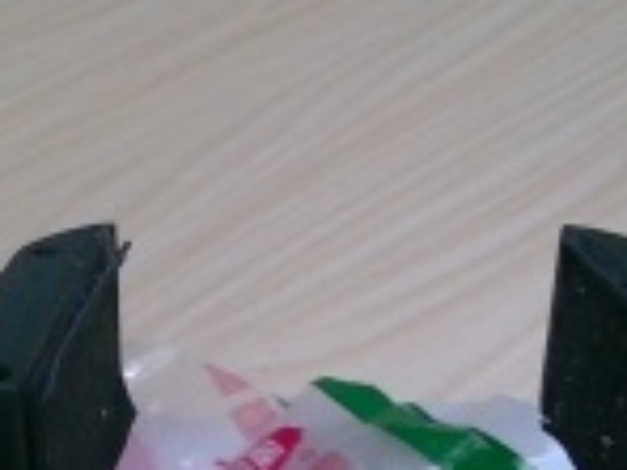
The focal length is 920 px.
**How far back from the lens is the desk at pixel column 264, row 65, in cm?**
Approx. 37.4 centimeters

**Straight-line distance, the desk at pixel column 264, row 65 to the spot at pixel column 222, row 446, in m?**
Approx. 0.201 meters

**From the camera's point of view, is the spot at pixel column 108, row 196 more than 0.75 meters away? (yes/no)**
No

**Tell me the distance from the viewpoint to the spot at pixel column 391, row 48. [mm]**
Approx. 372 millimeters

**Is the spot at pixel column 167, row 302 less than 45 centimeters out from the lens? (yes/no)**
Yes

